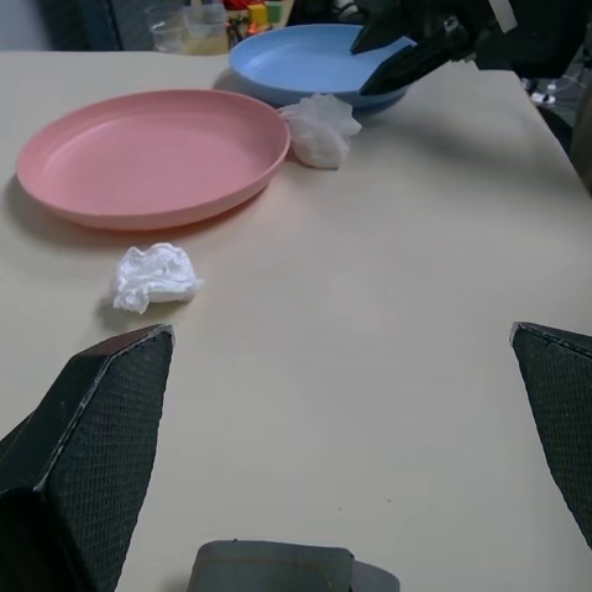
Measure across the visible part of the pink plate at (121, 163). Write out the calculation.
True span ≈ 19.0 cm
Endpoints: (19, 175), (288, 145)
Span in the image = √((288 - 19)² + (175 - 145)²) = 271 px
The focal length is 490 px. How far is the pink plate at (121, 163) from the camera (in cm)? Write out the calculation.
Distance from the camera = focal length · true span / span in the image = 490 · 19.0 / 271 = 34.4 cm
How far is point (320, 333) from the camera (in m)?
0.25
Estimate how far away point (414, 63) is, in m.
0.39
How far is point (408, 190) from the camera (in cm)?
35.6
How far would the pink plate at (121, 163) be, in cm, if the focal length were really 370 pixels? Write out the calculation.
Distance from the camera = focal length · true span / span in the image = 370 · 19.0 / 271 = 25.9 cm
